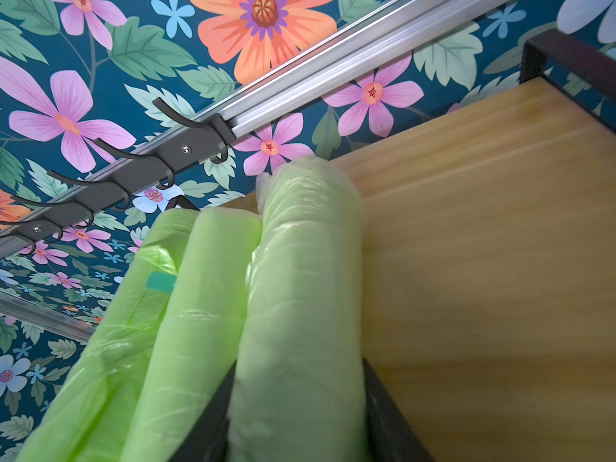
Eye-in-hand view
Fingertips to the green roll at column 195, row 349: how far? Round it. Don't use digits. -> four centimetres
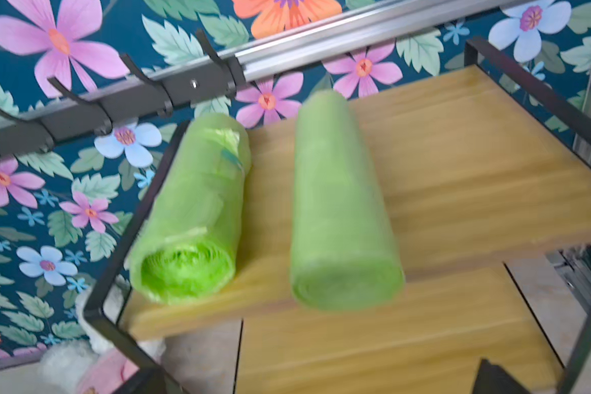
Fingertips to the green roll at column 346, row 268: how far? Round it. Don't use digits. -> five centimetres
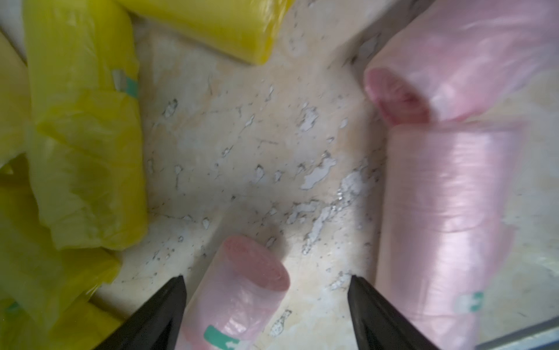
Fingertips to the pink roll at column 470, row 50: how far? Round it. Don't use digits. -> thirteen centimetres
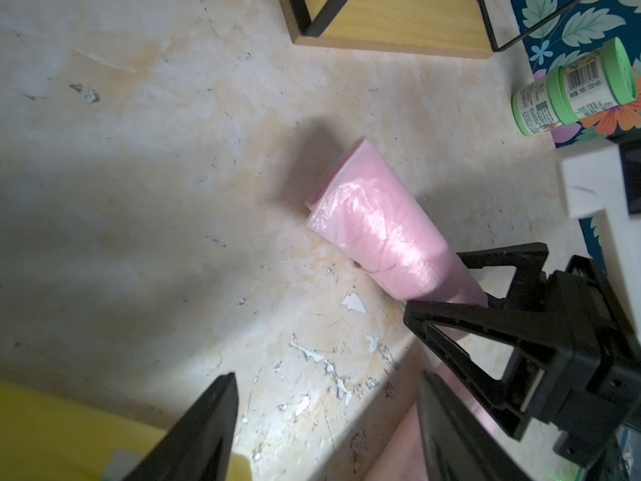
Fingertips to the pink roll at column 368, row 217: how far? Round it. Don't use digits. -> eight centimetres
